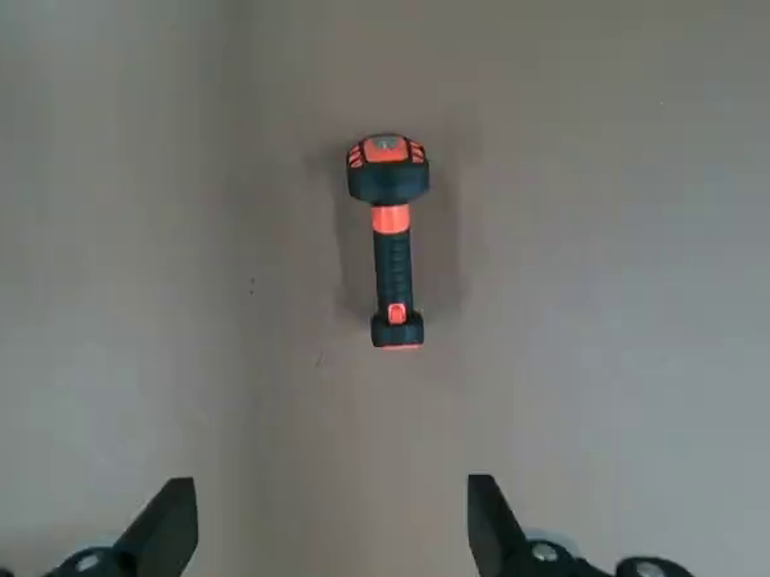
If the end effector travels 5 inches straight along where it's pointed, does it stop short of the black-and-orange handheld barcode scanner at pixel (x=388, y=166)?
yes
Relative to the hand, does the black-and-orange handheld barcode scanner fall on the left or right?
right
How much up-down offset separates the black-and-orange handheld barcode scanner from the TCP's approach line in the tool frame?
5.5 inches up
